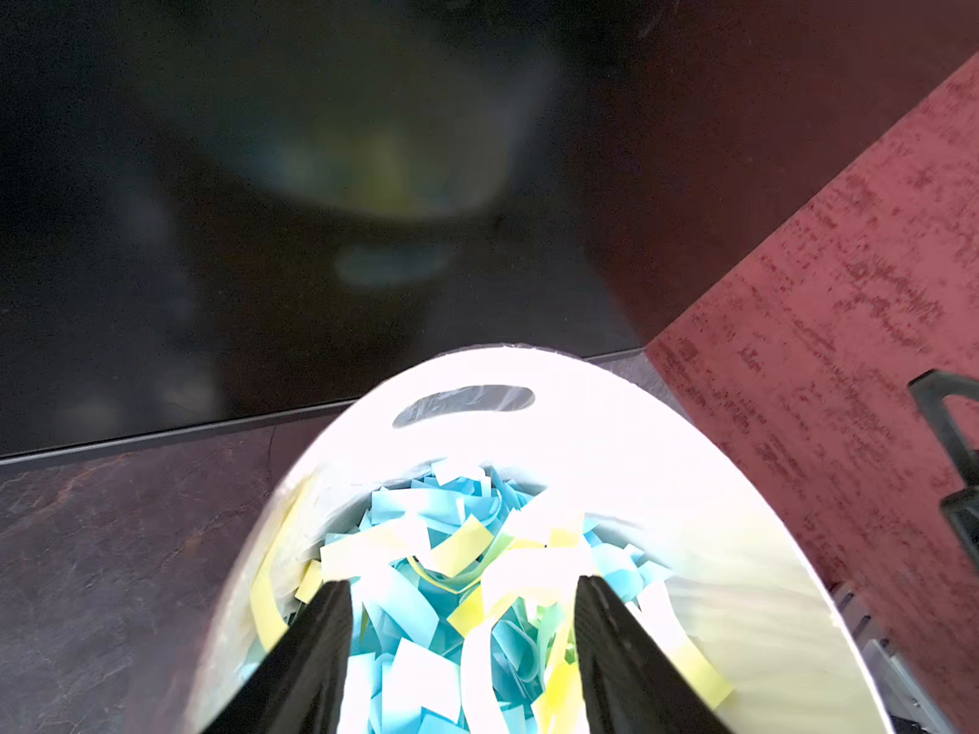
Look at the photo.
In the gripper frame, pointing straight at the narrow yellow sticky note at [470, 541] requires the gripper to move down.
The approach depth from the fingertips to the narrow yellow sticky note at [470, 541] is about 10.7 cm.
